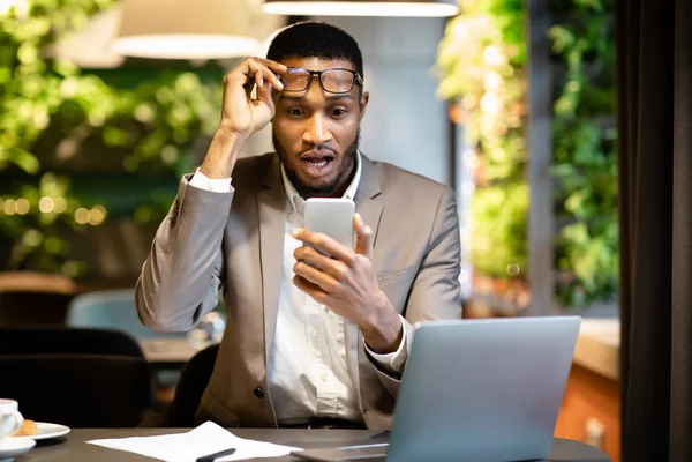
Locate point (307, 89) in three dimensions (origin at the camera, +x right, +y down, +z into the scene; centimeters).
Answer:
(-9, -31, 244)

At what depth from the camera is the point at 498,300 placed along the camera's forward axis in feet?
19.6

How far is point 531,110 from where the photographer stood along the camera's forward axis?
4906mm

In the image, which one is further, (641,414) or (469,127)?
(469,127)

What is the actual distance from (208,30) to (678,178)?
2.06 metres

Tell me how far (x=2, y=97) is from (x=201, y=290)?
5.34 meters

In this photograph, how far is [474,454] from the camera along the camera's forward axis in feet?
6.09

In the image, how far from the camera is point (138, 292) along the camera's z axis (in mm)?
2436

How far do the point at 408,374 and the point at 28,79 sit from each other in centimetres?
605

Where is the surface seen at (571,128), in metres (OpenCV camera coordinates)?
(0.99, -0.45, 4.86)

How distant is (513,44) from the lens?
5.36 m

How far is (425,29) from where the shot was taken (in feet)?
25.7

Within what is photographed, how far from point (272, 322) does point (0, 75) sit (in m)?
5.39

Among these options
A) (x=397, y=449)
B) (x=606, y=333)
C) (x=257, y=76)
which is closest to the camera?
(x=397, y=449)

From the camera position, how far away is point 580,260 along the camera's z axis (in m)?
4.70

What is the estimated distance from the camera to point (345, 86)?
96.9 inches

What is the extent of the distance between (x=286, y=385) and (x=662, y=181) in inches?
40.5

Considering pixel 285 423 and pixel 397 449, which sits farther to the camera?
pixel 285 423

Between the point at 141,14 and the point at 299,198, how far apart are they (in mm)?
1657

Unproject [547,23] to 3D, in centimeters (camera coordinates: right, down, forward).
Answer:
(89, -92, 489)

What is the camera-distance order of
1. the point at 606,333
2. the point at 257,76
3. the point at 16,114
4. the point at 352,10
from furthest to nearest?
the point at 16,114 → the point at 606,333 → the point at 352,10 → the point at 257,76

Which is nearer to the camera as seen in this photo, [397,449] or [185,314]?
[397,449]

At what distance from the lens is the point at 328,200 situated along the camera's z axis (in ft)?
6.33
